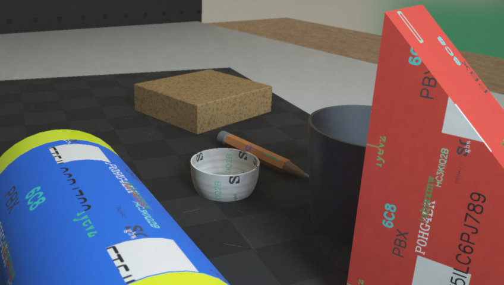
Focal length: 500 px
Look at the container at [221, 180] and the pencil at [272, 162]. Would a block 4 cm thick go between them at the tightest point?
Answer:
no
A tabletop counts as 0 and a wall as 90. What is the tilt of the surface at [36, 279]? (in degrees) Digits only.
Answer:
45
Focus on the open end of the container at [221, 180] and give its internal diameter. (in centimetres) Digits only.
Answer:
4
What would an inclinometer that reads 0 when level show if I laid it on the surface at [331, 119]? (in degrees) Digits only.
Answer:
85
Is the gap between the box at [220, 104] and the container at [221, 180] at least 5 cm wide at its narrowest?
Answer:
yes
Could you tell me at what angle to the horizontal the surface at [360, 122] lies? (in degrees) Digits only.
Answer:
84
